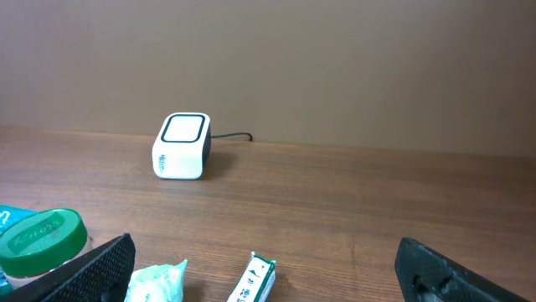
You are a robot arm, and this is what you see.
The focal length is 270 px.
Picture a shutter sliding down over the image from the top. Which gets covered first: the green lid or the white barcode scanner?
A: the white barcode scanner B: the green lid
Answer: A
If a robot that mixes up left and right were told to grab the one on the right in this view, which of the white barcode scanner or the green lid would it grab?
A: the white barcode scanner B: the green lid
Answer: B
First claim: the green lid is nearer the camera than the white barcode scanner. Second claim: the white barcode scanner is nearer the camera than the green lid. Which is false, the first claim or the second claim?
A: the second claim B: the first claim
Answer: A
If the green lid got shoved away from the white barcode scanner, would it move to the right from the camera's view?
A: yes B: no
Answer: B
